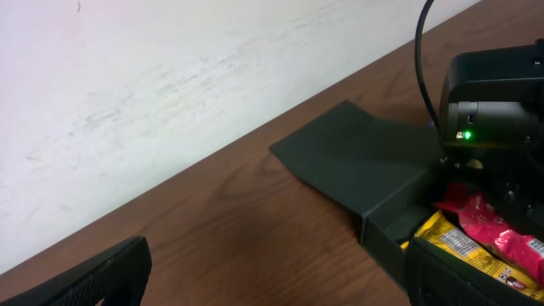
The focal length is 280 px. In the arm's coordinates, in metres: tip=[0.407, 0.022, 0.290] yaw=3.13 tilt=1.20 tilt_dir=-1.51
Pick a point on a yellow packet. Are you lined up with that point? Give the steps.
Yellow packet: at (439, 232)
Where the gripper would land if lowered straight down: below the image
Gap right in the image ~ 0.167 m
Gap up in the image ~ 0.122 m
Image right, in the arm's axes = (cos(yaw), sin(yaw)) = (cos(3.13), sin(3.13)) = (-1.000, 0.012)
Image up, in the arm's axes = (-sin(yaw), cos(yaw)) = (-0.012, -1.000)
Move = gap right * image right + gap up * image up = 0.167 * (-1.000, 0.012) + 0.122 * (-0.012, -1.000) = (-0.168, -0.120) m
New position = tip + move = (0.407, 0.022) + (-0.168, -0.120) = (0.239, -0.098) m
Length of the move = sqrt((-0.168)**2 + (-0.120)**2) = 0.206 m
Lined up (within 0.02 m)? 0.206 >= 0.02, so no
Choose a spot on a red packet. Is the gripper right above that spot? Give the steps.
Red packet: at (518, 247)
Where the gripper would land if lowered straight down: below the image
Gap right in the image ~ 0.229 m
Gap up in the image ~ 0.086 m
Image right, in the arm's axes = (cos(yaw), sin(yaw)) = (cos(3.13), sin(3.13)) = (-1.000, 0.012)
Image up, in the arm's axes = (-sin(yaw), cos(yaw)) = (-0.012, -1.000)
Move = gap right * image right + gap up * image up = 0.229 * (-1.000, 0.012) + 0.086 * (-0.012, -1.000) = (-0.230, -0.083) m
New position = tip + move = (0.407, 0.022) + (-0.230, -0.083) = (0.177, -0.061) m
Length of the move = sqrt((-0.230)**2 + (-0.083)**2) = 0.245 m
Lined up (within 0.02 m)? 0.245 >= 0.02, so no
